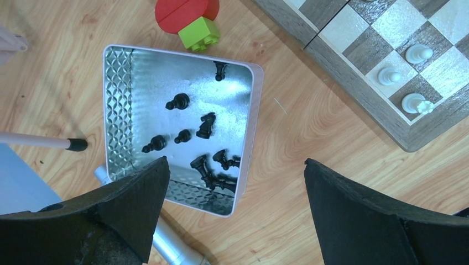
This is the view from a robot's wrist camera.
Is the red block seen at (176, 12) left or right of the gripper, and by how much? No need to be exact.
left by 6 cm
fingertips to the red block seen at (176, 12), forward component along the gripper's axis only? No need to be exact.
approximately 17 cm
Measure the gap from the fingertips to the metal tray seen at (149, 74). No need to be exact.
approximately 21 cm
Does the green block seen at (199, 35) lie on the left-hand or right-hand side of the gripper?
left
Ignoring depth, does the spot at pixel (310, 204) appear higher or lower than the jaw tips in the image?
lower
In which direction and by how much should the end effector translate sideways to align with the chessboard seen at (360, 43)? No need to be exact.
right by 11 cm
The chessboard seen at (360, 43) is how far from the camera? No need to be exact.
approximately 21 cm
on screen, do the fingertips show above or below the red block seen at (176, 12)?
below
